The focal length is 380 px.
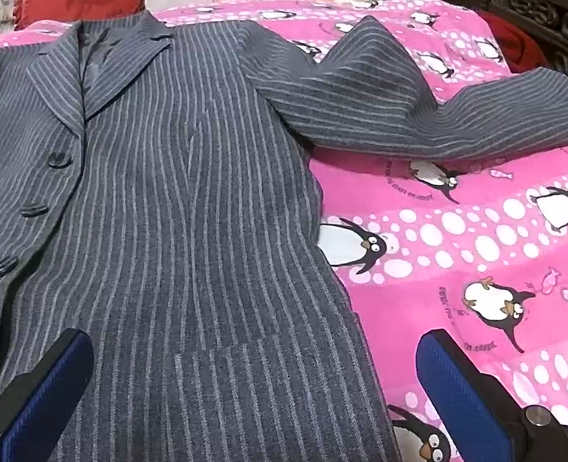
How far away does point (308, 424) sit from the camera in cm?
15.0

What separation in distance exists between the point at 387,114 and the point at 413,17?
443 mm

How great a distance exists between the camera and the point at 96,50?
386 millimetres

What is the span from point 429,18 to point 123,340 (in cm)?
68.3

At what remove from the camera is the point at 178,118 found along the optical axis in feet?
1.072

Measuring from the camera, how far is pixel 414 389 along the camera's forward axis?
7.16 inches

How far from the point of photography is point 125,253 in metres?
0.221

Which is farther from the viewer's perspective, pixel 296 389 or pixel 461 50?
pixel 461 50

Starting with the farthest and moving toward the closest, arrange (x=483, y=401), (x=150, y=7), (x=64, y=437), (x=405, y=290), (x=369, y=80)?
(x=150, y=7), (x=369, y=80), (x=405, y=290), (x=64, y=437), (x=483, y=401)

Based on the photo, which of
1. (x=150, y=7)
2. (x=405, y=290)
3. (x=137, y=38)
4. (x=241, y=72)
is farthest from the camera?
(x=150, y=7)

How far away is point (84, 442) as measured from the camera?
0.133 m

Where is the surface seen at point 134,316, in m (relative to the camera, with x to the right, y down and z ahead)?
(-0.077, 0.045, 0.188)

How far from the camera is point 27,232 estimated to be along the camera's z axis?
21.8cm

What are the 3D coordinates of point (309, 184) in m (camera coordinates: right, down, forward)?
(0.019, -0.033, 0.275)

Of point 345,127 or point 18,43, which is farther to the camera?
point 18,43

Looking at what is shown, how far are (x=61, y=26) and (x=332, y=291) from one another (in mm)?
682

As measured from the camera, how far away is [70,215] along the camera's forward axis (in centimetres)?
24.1

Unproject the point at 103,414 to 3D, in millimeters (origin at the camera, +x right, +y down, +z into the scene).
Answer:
(-79, 84, 145)

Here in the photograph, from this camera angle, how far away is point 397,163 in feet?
1.051

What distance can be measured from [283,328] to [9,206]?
0.223 meters

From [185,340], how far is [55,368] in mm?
99

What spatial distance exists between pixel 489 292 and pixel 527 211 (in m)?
0.096

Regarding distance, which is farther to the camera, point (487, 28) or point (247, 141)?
point (487, 28)
